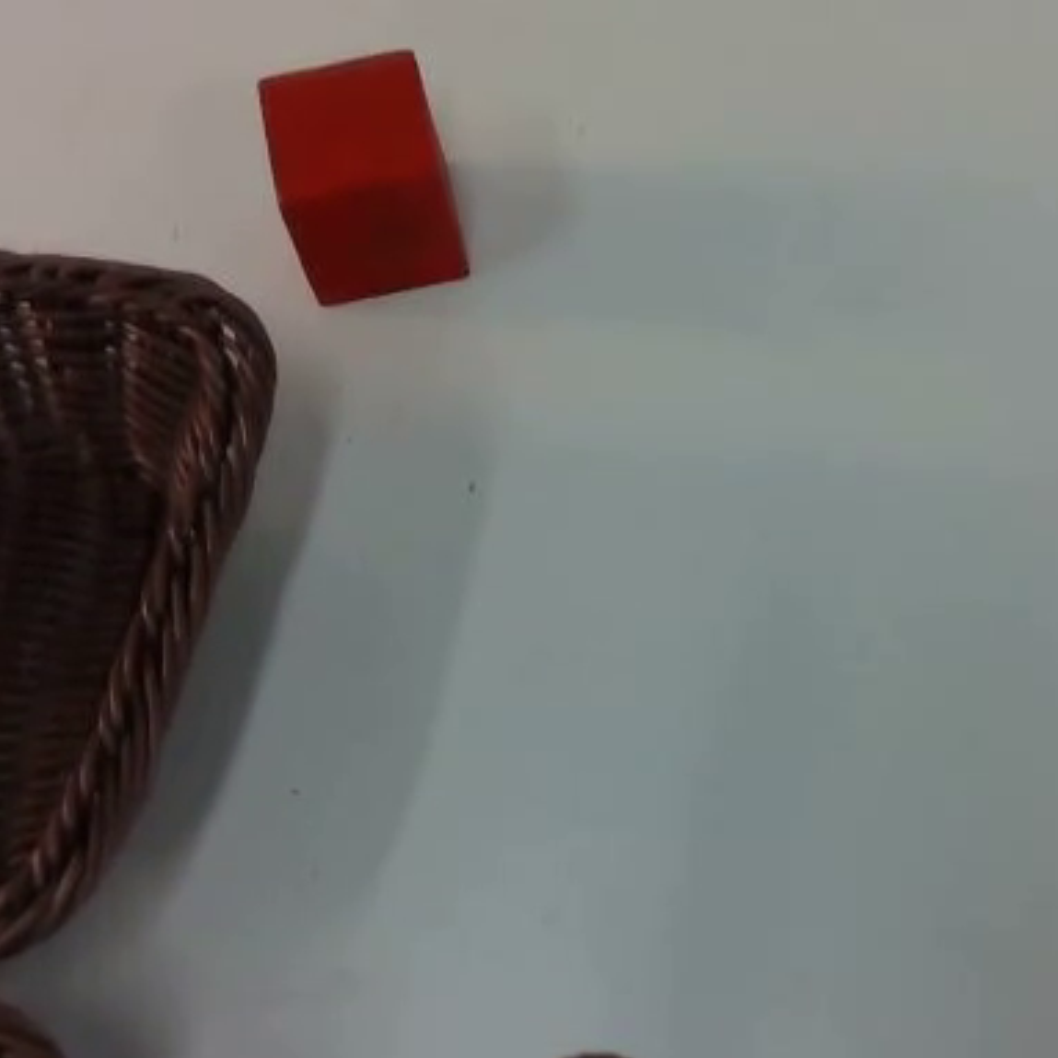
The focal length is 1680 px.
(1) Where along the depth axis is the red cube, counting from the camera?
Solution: 49.6 centimetres.
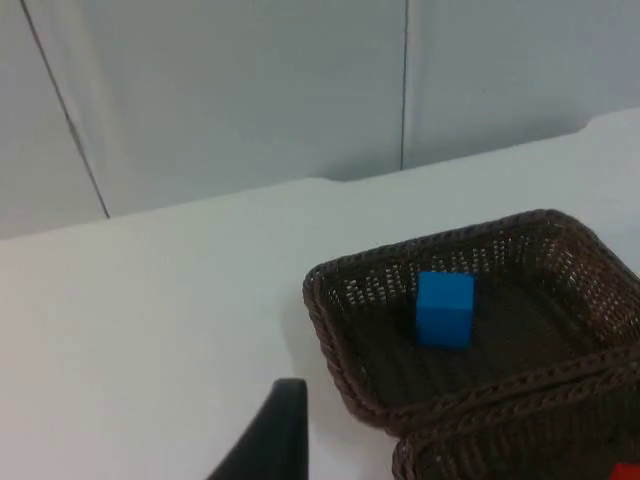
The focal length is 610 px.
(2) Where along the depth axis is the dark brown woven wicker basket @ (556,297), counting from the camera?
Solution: 61.7 centimetres.
